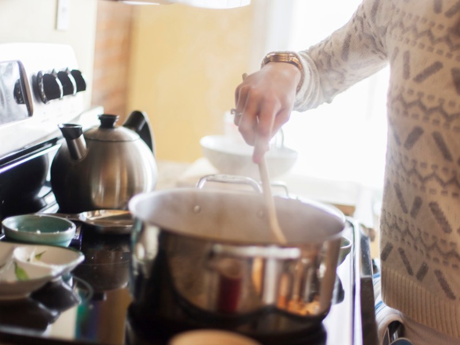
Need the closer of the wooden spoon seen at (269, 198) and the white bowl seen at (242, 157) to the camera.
The wooden spoon
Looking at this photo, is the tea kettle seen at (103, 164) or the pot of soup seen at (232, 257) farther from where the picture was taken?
The tea kettle
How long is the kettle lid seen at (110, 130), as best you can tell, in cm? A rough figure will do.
9 cm
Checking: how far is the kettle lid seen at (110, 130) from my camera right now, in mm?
1598 mm
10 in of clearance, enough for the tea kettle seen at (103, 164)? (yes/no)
Yes
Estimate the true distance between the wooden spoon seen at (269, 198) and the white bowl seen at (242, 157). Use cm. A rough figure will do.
100 cm
